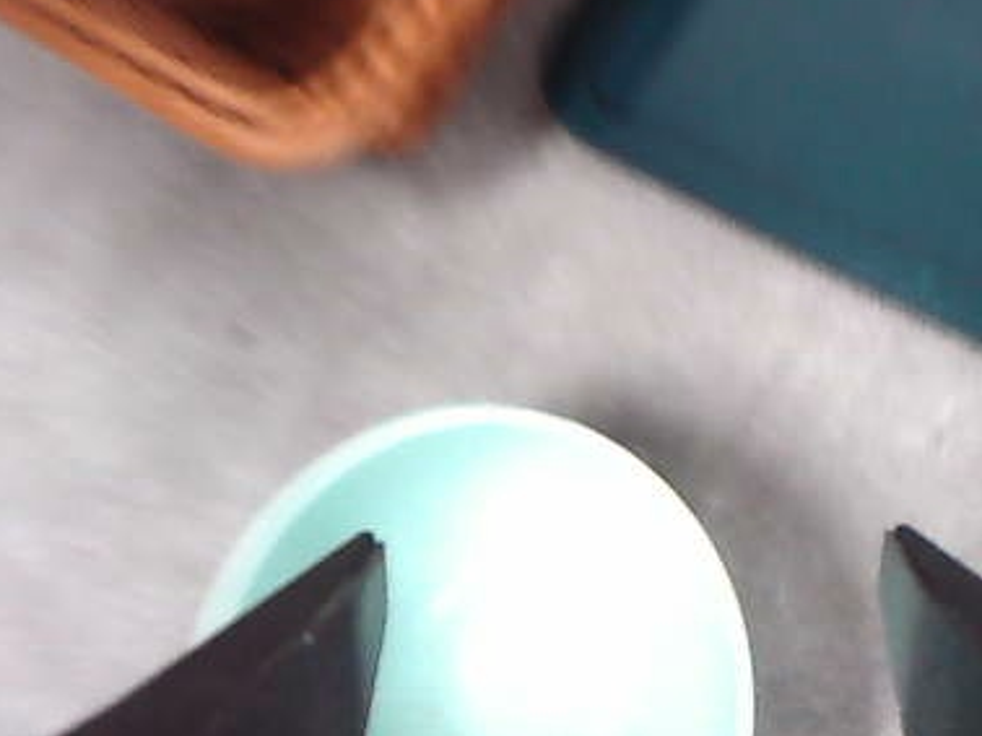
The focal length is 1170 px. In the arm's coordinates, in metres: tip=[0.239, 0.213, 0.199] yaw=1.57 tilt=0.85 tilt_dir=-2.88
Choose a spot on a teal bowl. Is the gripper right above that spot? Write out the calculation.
Teal bowl: at (562, 719)
Spot straight below the gripper: (835, 720)
Error right in the image ≈ -0.065 m
Error up in the image ≈ 0.001 m
Image right, in the arm's axes = (cos(yaw), sin(yaw)) = (cos(1.57), sin(1.57)) = (0.001, 1.000)
Image up, in the arm's axes = (-sin(yaw), cos(yaw)) = (-1.000, 0.001)
Move = error right * image right + error up * image up = -0.065 * (0.001, 1.000) + 0.001 * (-1.000, 0.001) = (-0.001, -0.065) m
New position = tip + move = (0.239, 0.213) + (-0.001, -0.065) = (0.238, 0.148) m
Length of the move = sqrt((-0.001)^2 + (-0.065)^2) = 0.065 m
Lined up (within 0.02 m)? 0.065 >= 0.02, so no
